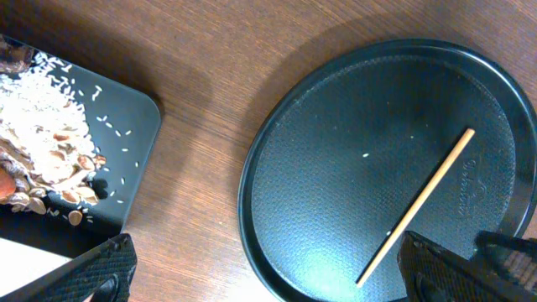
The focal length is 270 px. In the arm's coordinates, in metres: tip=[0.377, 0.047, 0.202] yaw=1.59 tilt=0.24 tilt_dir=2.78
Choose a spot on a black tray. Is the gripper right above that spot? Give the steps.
Black tray: pixel (361, 131)
Where the gripper would land: (251, 137)
Gap right in the picture ~ 0.125 m
Gap up in the picture ~ 0.007 m
Picture right, in the arm's axes = (cos(yaw), sin(yaw)) = (cos(1.59), sin(1.59)) = (-0.019, 1.000)
Picture up, in the arm's axes = (-sin(yaw), cos(yaw)) = (-1.000, -0.019)
Move = gap right * picture right + gap up * picture up = 0.125 * (-0.019, 1.000) + 0.007 * (-1.000, -0.019) = (-0.009, 0.125) m
Goal = tip + move = (0.377, 0.047) + (-0.009, 0.125) = (0.368, 0.172) m
Length of the move = sqrt((-0.009)**2 + 0.125**2) = 0.125 m
Lined up (within 0.02 m)? 0.125 >= 0.02, so no
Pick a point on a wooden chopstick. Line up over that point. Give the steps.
Wooden chopstick: pixel (468, 133)
Where the gripper would land: (251, 137)
Gap right in the picture ~ 0.260 m
Gap up in the picture ~ 0.004 m
Picture right, in the arm's axes = (cos(yaw), sin(yaw)) = (cos(1.59), sin(1.59)) = (-0.019, 1.000)
Picture up, in the arm's axes = (-sin(yaw), cos(yaw)) = (-1.000, -0.019)
Move = gap right * picture right + gap up * picture up = 0.260 * (-0.019, 1.000) + 0.004 * (-1.000, -0.019) = (-0.009, 0.260) m
Goal = tip + move = (0.377, 0.047) + (-0.009, 0.260) = (0.368, 0.307) m
Length of the move = sqrt((-0.009)**2 + 0.260**2) = 0.260 m
Lined up before the move (within 0.02 m)? 0.260 >= 0.02, so no
